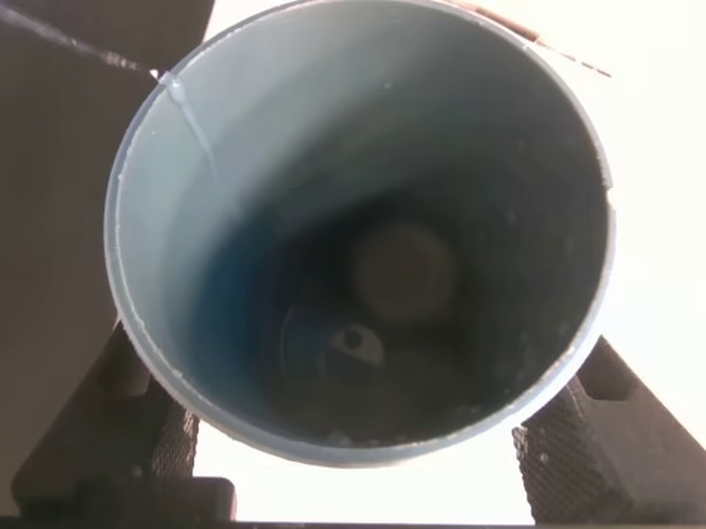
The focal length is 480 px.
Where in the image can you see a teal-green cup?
(361,235)

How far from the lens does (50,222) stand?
279 millimetres

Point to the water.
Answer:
(81, 47)

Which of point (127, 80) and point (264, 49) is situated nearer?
point (264, 49)

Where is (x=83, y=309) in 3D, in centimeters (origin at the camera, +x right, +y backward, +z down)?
(-20.8, -35.0, 3.5)

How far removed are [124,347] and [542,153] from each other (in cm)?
8.5

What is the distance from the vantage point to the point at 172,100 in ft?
0.261

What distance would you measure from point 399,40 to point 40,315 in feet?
1.069

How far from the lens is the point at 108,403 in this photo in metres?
0.076

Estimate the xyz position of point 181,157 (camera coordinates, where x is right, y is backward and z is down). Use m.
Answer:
(-0.032, -0.088, -0.020)

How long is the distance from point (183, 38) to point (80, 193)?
122 millimetres

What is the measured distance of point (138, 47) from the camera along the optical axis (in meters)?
0.276

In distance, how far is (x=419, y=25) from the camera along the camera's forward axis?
8.4 centimetres

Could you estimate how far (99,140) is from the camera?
28.4cm

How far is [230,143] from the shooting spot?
0.318 ft

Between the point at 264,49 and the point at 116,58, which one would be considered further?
the point at 116,58

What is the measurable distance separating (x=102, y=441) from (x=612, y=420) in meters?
0.081

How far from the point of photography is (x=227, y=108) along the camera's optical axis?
90 millimetres
